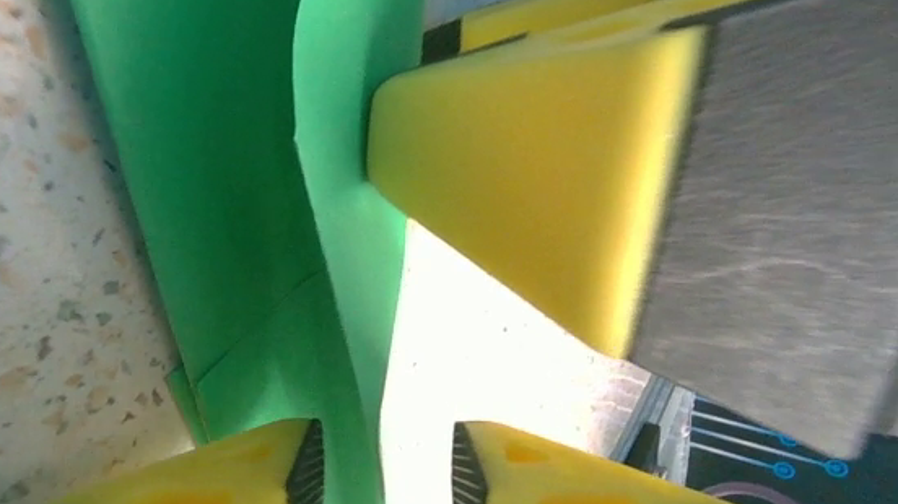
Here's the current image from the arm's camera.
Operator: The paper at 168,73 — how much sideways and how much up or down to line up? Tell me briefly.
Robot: Move 2.8 cm left and 5.3 cm up to align with the paper at 168,73.
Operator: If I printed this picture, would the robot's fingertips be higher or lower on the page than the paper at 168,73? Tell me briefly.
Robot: In the picture, the robot's fingertips appear lower than the paper at 168,73.
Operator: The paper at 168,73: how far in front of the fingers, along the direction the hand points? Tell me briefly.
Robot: 1.1 cm forward.
